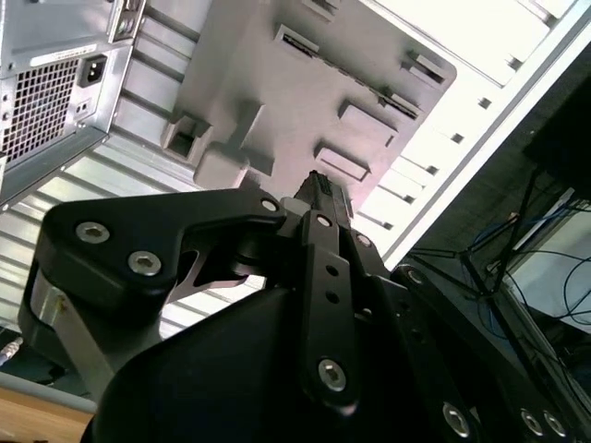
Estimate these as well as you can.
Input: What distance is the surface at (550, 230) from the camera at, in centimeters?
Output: About 121.0cm.
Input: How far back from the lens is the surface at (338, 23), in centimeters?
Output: About 31.0cm.
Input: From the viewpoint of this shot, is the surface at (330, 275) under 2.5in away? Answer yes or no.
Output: No.
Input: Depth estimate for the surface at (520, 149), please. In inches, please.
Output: About 47.3in.
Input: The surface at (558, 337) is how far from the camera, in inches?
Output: About 63.5in.
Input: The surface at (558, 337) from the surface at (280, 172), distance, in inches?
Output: About 71.1in.
